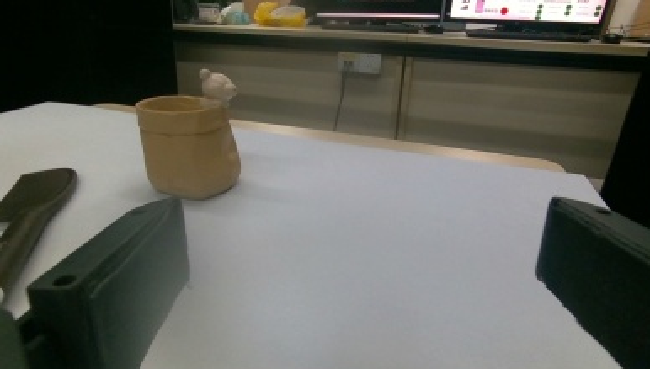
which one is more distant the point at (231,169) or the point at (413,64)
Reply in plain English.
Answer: Looking at the point at (231,169) and the point at (413,64), the one further back is the point at (413,64).
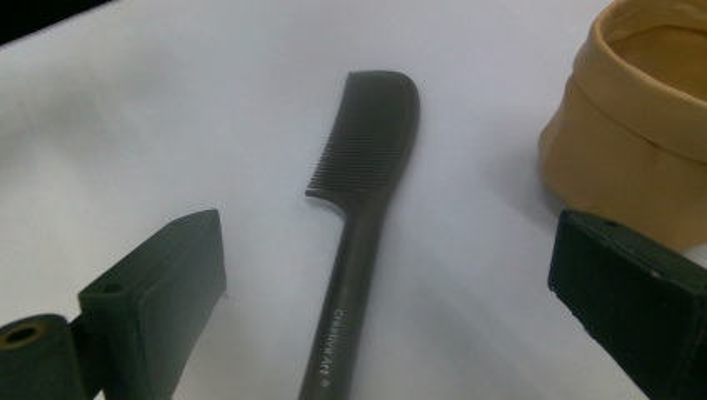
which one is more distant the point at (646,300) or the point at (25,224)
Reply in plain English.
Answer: Looking at the point at (646,300) and the point at (25,224), the one further back is the point at (25,224).
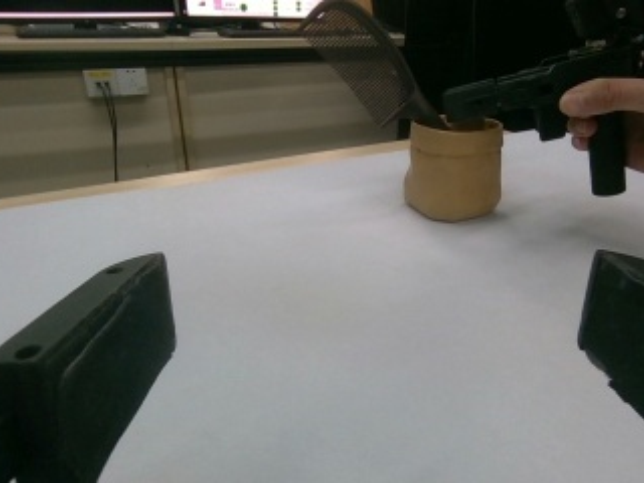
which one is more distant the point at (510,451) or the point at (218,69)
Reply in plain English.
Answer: Looking at the point at (510,451) and the point at (218,69), the one further back is the point at (218,69).
